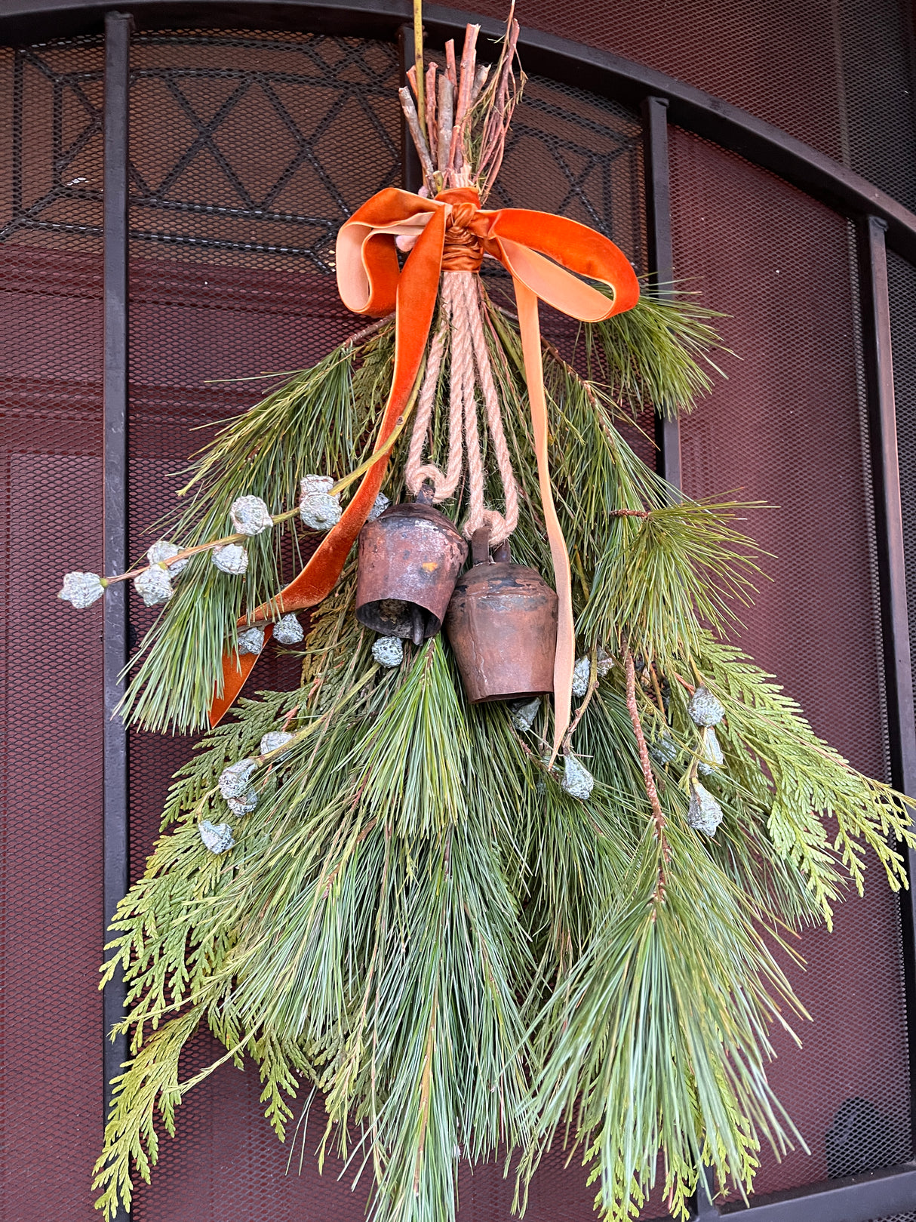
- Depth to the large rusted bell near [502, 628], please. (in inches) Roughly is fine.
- 29in
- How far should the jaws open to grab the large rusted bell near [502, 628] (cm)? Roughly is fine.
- 7cm
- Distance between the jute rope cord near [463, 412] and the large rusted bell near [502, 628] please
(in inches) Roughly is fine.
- 6in
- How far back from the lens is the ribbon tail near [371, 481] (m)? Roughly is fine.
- 0.75m
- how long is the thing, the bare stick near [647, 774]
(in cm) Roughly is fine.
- 16cm
